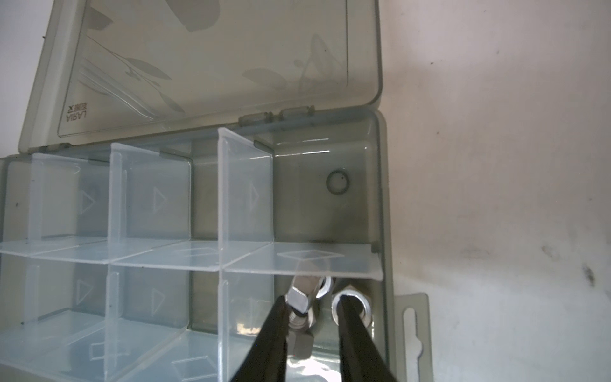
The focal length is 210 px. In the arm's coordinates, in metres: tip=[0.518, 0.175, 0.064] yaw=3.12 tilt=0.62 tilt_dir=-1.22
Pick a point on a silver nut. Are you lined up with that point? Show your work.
Silver nut: at (300, 340)
Spot straight below the gripper: (317, 296)
Error right in the picture ≈ -0.012 m
Error up in the picture ≈ -0.026 m
Picture right, in the arm's axes = (cos(yaw), sin(yaw)) = (cos(3.12), sin(3.12)) = (-1.000, 0.022)
Picture up, in the arm's axes = (-sin(yaw), cos(yaw)) = (-0.022, -1.000)
Move = error right * picture right + error up * picture up = -0.012 * (-1.000, 0.022) + (-0.026) * (-0.022, -1.000) = (0.013, 0.026) m
New position = tip + move = (0.518, 0.175) + (0.013, 0.026) = (0.531, 0.201) m
Length of the move = sqrt(0.013^2 + 0.026^2) = 0.029 m
Lined up (within 0.02 m)? 0.029 >= 0.02, so no
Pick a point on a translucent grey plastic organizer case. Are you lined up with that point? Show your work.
Translucent grey plastic organizer case: at (124, 162)
Spot straight below the gripper: (317, 296)
Error right in the picture ≈ -0.108 m
Error up in the picture ≈ 0.068 m
Picture right, in the arm's axes = (cos(yaw), sin(yaw)) = (cos(3.12), sin(3.12)) = (-1.000, 0.022)
Picture up, in the arm's axes = (-sin(yaw), cos(yaw)) = (-0.022, -1.000)
Move = error right * picture right + error up * picture up = -0.108 * (-1.000, 0.022) + 0.068 * (-0.022, -1.000) = (0.107, -0.070) m
New position = tip + move = (0.518, 0.175) + (0.107, -0.070) = (0.625, 0.105) m
Length of the move = sqrt(0.107^2 + (-0.070)^2) = 0.128 m
Lined up (within 0.02 m)? 0.128 >= 0.02, so no
